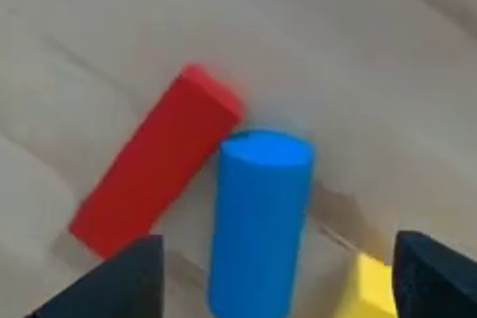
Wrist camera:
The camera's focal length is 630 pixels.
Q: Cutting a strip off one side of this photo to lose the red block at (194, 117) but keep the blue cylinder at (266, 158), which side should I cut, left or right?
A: left
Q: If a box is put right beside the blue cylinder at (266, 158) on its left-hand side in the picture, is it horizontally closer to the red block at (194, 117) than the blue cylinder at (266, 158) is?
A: yes
